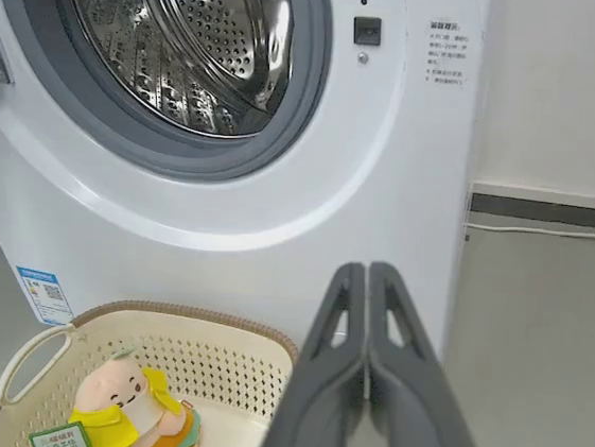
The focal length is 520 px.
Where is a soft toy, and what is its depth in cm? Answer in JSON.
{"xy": [141, 426], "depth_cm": 55.0}
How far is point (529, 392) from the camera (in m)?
0.721
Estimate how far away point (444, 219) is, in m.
0.482
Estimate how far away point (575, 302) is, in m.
0.867
